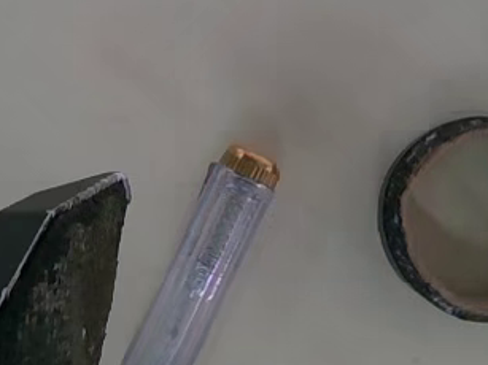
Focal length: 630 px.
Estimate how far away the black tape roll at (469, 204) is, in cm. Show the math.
Real span ~ 4.1 cm
Opposite edges: (464, 118), (478, 321)
Apparent span = sqrt((478 - 464)**2 + (321 - 118)**2) = 203 px
Distance from the camera = focal length * real span / apparent span = 630 * 4.1 / 203 = 12.7 cm
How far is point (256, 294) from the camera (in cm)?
12.4
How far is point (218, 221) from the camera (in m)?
0.12
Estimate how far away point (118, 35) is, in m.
0.12
